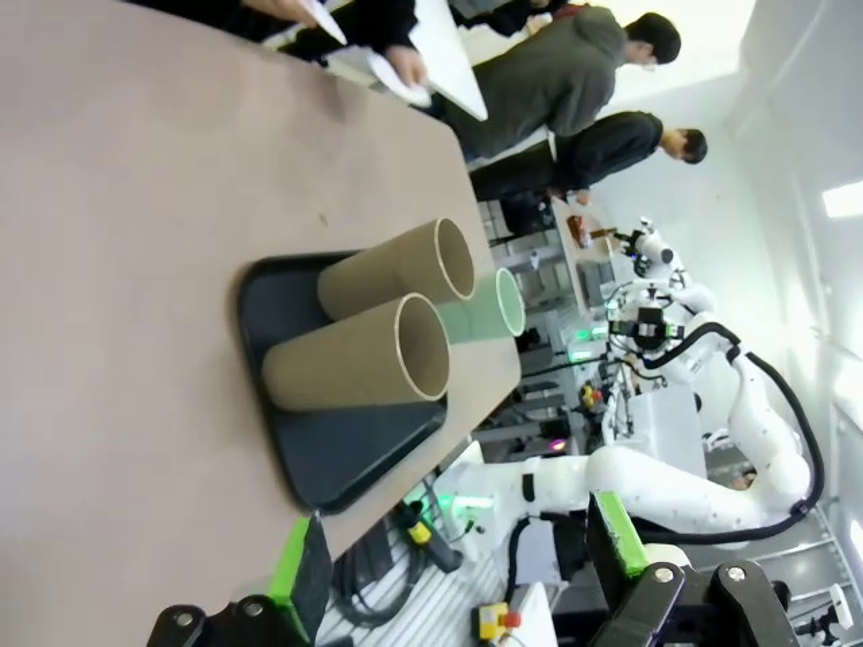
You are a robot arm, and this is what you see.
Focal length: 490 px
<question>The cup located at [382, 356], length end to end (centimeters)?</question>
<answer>Maybe 15.4 cm.</answer>
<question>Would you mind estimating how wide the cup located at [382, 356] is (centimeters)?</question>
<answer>Close to 6.7 cm.</answer>
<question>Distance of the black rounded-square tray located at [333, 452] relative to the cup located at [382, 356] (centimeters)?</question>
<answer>Looks like 16.9 cm.</answer>
